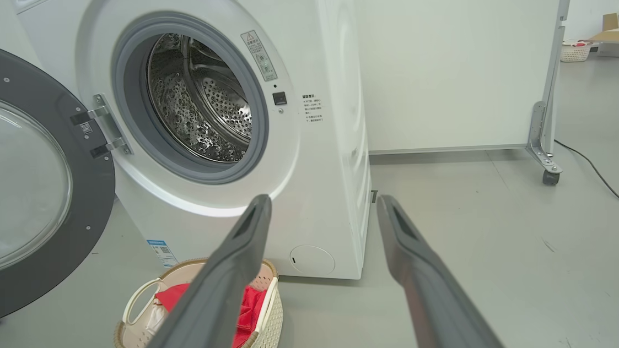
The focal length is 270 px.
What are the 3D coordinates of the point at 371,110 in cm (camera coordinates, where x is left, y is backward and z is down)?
(-24.4, -108.7, -25.1)

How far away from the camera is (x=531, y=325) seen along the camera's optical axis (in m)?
0.488

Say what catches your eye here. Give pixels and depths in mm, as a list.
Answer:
- small basket (575,52): 2448 mm

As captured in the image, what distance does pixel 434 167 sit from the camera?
1129 mm

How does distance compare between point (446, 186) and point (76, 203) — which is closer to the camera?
point (76, 203)

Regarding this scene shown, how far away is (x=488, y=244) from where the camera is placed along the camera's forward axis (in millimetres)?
701

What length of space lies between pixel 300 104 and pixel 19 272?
577 millimetres

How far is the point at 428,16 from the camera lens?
2.947 feet

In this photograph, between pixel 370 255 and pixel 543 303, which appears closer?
pixel 543 303

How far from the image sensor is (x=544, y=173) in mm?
884

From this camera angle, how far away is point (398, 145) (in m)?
1.128

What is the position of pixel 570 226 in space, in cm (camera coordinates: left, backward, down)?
(-72.3, -69.9, 14.1)

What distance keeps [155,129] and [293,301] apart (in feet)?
1.756

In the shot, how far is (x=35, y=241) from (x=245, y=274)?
60.1 cm

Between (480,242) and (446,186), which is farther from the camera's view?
(446,186)

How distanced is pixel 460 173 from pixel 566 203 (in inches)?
13.54

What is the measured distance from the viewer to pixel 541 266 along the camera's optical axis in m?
0.604

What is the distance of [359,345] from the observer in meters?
0.523
